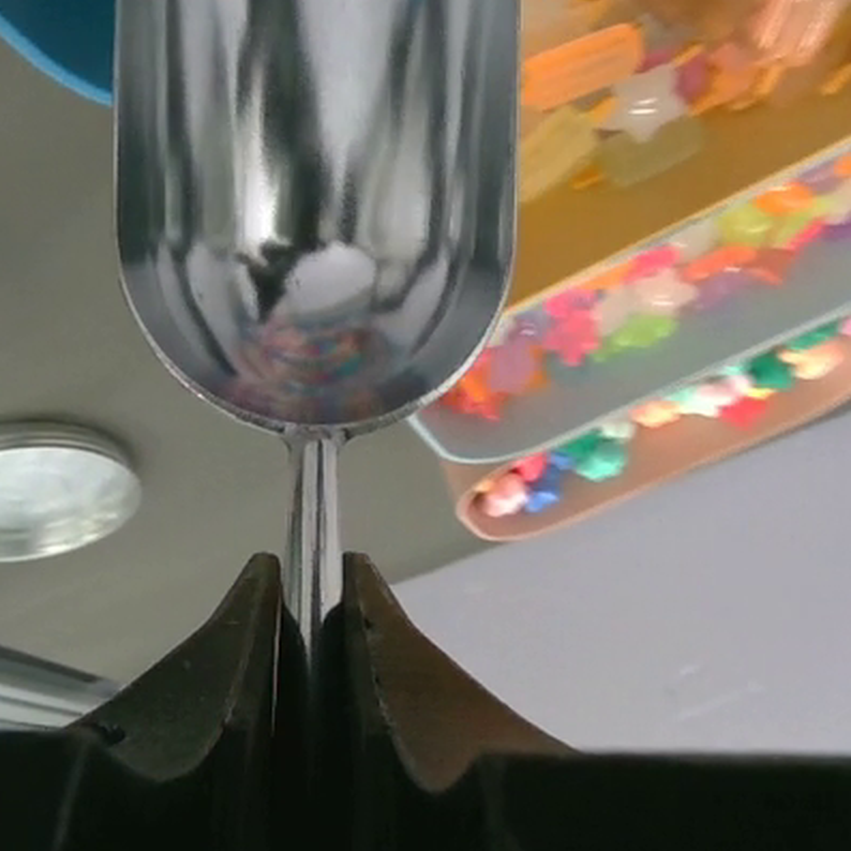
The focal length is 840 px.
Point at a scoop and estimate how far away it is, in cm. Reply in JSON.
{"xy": [320, 82], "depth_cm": 10.3}
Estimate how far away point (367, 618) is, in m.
0.109
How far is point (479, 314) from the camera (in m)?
0.117
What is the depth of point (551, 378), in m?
0.318
